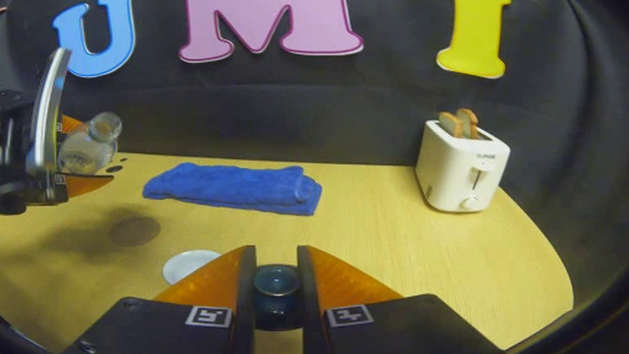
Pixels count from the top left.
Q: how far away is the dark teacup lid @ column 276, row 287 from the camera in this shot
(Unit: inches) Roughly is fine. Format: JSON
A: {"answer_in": 4}
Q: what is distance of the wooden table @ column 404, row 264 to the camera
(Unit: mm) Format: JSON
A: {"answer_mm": 354}
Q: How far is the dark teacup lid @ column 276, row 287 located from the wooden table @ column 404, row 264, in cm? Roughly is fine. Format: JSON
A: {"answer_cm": 30}
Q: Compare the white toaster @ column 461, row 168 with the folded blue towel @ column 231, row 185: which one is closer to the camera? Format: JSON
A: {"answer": "white toaster"}
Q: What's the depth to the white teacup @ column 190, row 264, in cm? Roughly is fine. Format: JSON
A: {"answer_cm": 29}
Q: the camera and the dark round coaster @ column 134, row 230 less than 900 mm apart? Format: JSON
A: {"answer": true}
